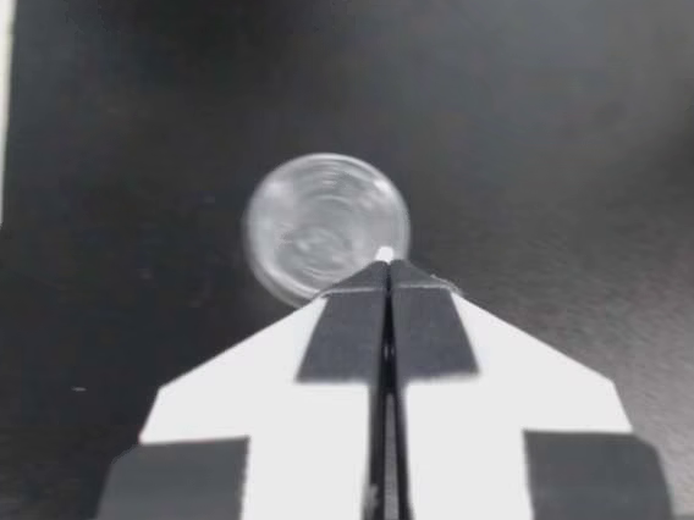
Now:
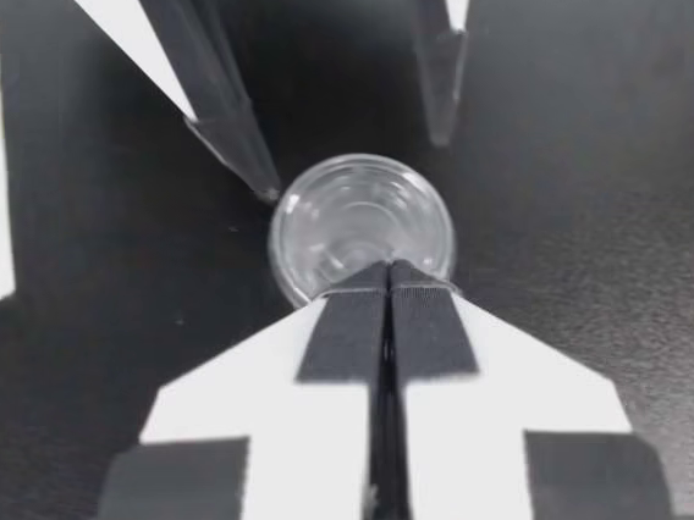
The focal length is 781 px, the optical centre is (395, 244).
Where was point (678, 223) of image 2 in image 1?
[596, 257]
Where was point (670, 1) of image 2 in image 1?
[619, 63]
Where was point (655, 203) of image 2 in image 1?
[580, 236]
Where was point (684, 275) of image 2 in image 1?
[595, 301]
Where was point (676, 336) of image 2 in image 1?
[580, 352]
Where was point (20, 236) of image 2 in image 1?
[12, 178]
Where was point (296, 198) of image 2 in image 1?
[274, 188]
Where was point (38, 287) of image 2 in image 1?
[24, 228]
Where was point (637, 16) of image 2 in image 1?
[589, 71]
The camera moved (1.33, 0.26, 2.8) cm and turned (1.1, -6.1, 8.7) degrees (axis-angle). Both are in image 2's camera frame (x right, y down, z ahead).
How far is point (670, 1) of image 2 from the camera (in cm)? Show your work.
Match in image 1: (619, 63)
Lens distortion: small
Without the rotation = (619, 63) rotated by (-1.1, 6.1, -8.7) degrees = (680, 33)
Parallax in y = 33 - 1 = 32 px
Pixels from centre = 33 - 244 = -211 px
Depth = (focal length * move down - pixels from centre * move ahead) / parallax = (781 * 0.26 - (-211) * 2.8) / 32 = (203.06 - (-590.8)) / 32 = 793.86 / 32 = 24.8 cm
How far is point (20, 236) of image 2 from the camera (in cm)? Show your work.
Match in image 1: (12, 178)
Lens distortion: small
Without the rotation = (12, 178) rotated by (-1.1, 6.1, -8.7) degrees = (106, 246)
Parallax in x = 106 - 20 = 86 px
Pixels from centre = 106 - 395 = -289 px
Depth = (focal length * move right - pixels from centre * move ahead) / parallax = (781 * 1.33 - (-289) * 2.8) / 86 = (1038.73 - (-809.2)) / 86 = 1847.93 / 86 = 21.5 cm
